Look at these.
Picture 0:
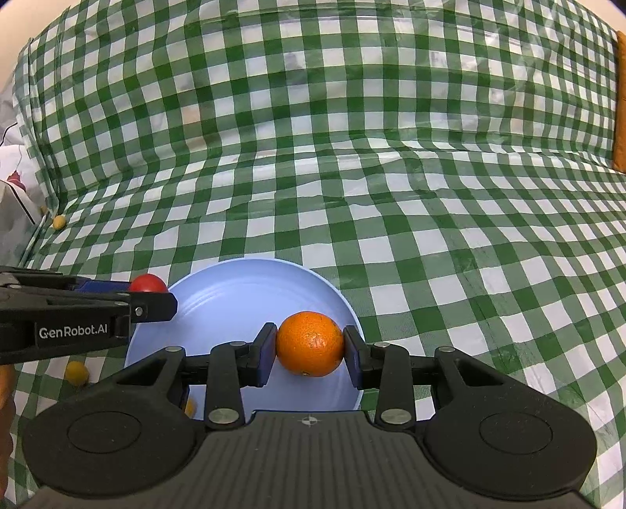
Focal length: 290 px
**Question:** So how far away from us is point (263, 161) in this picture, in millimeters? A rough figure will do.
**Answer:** 423 millimeters

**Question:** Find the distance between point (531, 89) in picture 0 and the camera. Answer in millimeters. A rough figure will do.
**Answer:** 374 millimeters

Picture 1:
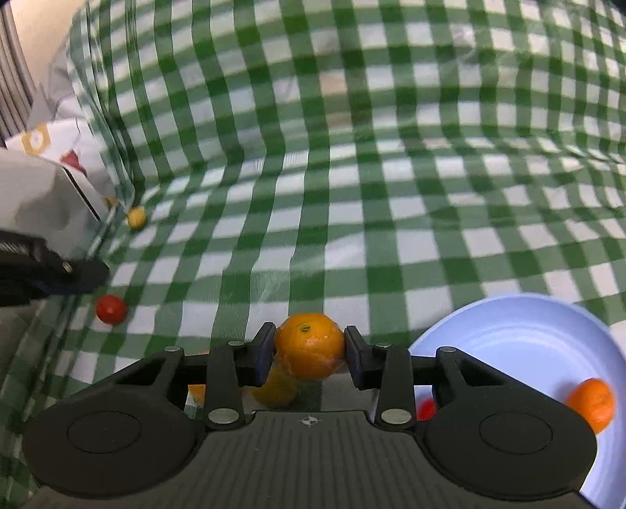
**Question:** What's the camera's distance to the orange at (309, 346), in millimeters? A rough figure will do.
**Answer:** 122 millimeters

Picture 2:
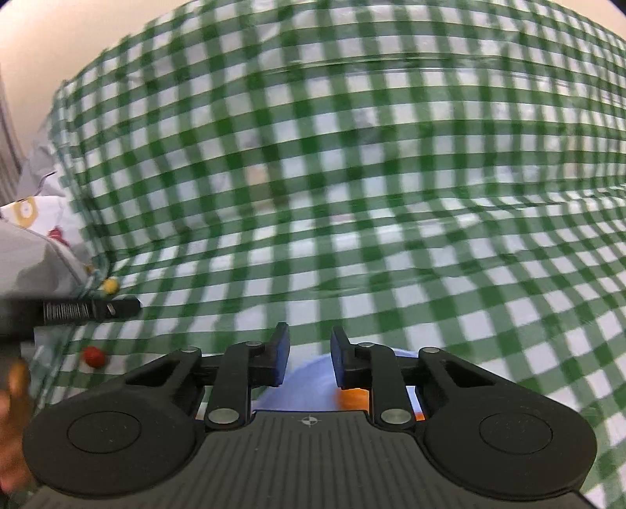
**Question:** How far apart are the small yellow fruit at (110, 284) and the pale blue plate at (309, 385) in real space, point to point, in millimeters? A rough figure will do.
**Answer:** 384 millimeters

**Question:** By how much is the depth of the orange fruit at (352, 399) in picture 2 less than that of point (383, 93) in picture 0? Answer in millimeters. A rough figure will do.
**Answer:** 223 millimeters

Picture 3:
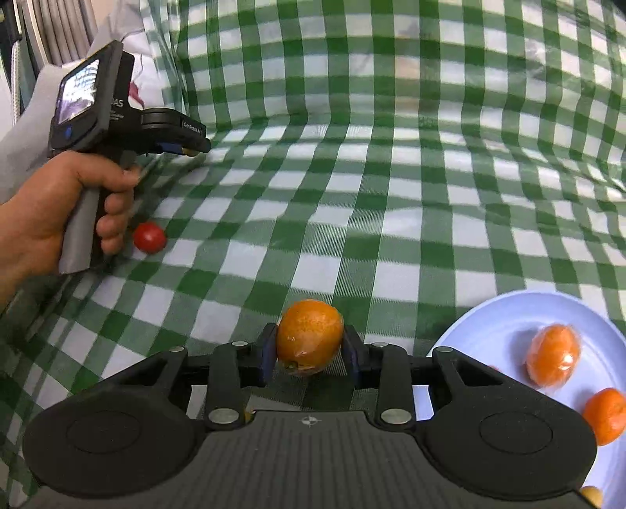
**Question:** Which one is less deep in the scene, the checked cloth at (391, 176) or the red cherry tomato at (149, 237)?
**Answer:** the red cherry tomato

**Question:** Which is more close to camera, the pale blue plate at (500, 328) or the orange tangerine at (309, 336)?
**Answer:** the orange tangerine

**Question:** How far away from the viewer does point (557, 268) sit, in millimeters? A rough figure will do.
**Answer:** 182 millimeters

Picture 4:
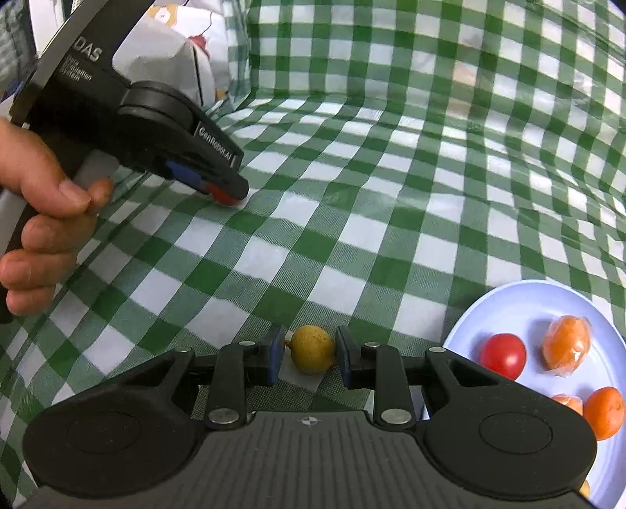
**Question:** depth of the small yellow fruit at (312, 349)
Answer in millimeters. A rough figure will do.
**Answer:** 131 millimeters

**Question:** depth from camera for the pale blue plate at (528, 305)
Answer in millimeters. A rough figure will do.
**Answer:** 165 millimeters

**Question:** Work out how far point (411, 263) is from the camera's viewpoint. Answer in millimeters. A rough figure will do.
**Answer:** 209 millimeters

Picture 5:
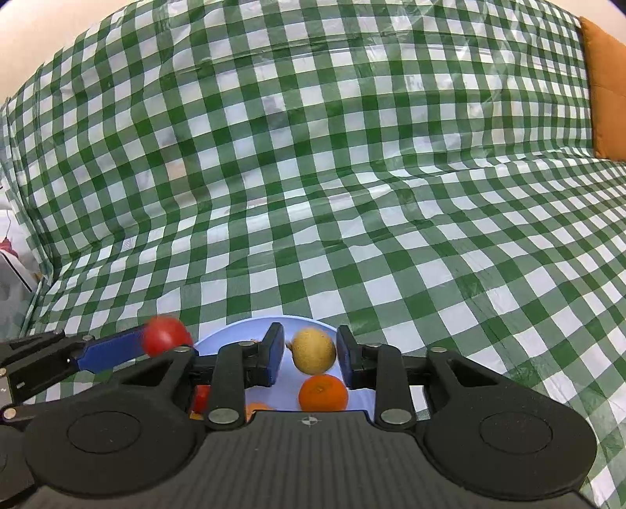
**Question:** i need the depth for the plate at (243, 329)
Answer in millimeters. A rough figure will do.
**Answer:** 266 millimeters

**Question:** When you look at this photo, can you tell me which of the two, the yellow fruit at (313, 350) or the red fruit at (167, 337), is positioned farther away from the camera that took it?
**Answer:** the red fruit

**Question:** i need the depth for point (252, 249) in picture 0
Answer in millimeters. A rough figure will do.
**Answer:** 313 millimeters

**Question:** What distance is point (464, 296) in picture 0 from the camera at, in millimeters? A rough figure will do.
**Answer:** 253 millimeters

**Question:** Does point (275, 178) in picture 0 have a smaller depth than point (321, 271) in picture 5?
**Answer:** nope

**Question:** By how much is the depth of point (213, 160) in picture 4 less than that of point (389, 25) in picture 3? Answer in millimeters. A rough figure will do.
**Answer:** 122 millimeters

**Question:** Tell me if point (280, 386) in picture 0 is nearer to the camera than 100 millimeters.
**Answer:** nope

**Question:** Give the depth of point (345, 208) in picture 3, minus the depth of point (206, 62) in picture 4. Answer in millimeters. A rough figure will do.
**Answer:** -71 millimeters

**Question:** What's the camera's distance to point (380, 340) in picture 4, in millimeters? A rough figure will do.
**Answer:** 172 millimeters

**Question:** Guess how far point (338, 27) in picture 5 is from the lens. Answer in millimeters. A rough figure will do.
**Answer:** 360 millimeters

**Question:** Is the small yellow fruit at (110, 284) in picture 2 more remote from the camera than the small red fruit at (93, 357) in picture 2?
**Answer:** yep

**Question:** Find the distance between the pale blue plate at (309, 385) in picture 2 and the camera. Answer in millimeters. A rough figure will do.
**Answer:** 245 millimeters

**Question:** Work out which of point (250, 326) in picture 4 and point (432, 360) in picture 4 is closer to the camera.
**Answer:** point (432, 360) in picture 4

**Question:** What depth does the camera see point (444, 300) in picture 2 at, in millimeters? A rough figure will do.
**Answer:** 295 millimeters

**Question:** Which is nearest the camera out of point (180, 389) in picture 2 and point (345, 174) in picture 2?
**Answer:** point (180, 389) in picture 2

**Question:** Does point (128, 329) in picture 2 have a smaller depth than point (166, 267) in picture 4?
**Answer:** nope

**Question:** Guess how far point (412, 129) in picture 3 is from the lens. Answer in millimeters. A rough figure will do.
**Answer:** 337 millimeters

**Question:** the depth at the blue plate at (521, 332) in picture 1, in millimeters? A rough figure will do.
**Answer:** 154 millimeters

